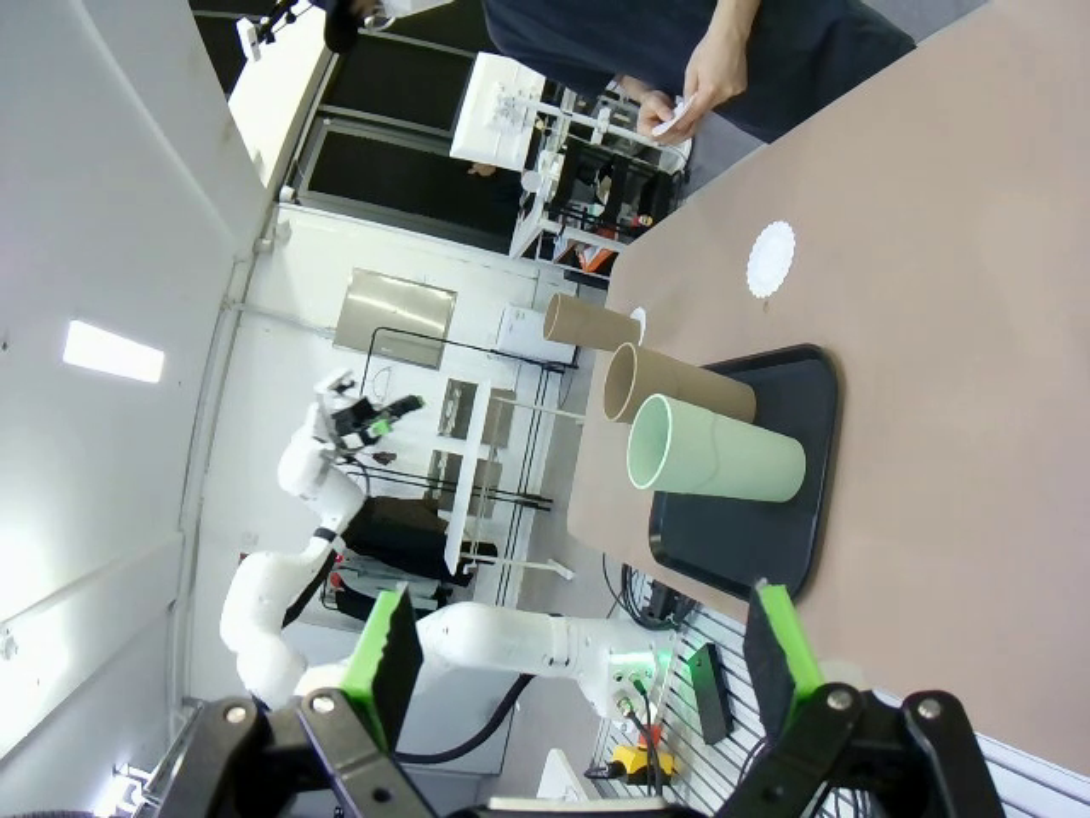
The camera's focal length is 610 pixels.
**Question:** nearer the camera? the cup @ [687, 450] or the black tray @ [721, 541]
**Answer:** The cup.

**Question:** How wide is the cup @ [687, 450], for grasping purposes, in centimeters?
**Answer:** Approximately 7.1 centimeters.

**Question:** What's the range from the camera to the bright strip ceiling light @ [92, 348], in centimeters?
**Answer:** Approximately 216.4 centimeters.

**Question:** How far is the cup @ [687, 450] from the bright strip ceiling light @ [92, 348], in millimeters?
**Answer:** Approximately 2709 millimeters.

